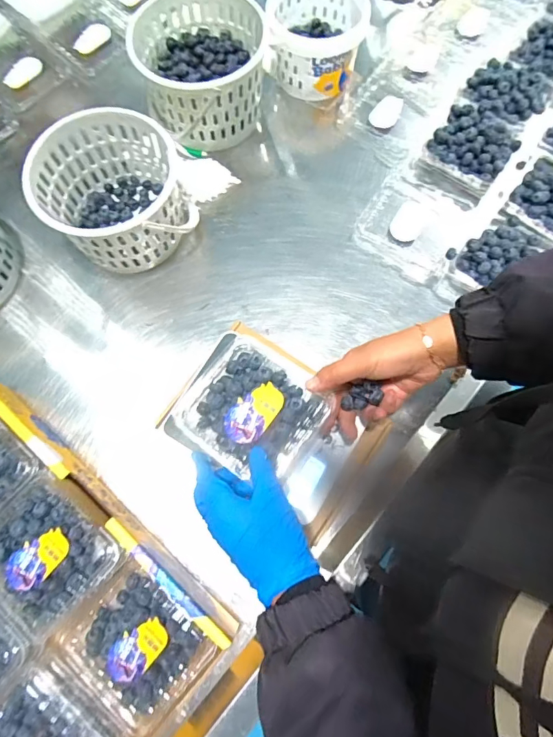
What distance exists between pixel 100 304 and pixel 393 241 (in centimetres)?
40.1

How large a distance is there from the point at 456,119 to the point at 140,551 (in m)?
0.681

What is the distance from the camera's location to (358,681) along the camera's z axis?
27.9 centimetres

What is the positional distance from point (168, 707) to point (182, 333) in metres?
0.407

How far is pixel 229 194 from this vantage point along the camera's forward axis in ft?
2.126

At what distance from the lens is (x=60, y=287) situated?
1.968 feet

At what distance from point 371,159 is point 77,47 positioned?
0.539 metres

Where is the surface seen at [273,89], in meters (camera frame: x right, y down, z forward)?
(-0.005, -0.437, 0.707)

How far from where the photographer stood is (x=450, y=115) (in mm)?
639

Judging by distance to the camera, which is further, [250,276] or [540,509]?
[250,276]

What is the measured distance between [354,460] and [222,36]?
630 mm

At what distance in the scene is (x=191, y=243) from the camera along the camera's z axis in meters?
0.637

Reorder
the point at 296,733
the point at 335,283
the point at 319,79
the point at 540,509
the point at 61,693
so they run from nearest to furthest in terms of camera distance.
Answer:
the point at 540,509
the point at 296,733
the point at 61,693
the point at 335,283
the point at 319,79

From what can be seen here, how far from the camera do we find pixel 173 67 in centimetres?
65.4

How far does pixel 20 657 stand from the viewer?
0.427 metres

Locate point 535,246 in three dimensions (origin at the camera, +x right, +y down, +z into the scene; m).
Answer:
(0.333, -0.157, 0.580)

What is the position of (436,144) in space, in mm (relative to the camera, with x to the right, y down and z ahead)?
(222, -311, 626)

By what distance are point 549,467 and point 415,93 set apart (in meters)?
0.679

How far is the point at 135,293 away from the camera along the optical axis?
61.5 cm

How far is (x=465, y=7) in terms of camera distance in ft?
2.440

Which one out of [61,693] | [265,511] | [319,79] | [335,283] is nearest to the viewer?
[265,511]

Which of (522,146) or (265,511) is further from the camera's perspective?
(522,146)

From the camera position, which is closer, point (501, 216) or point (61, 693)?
point (61, 693)
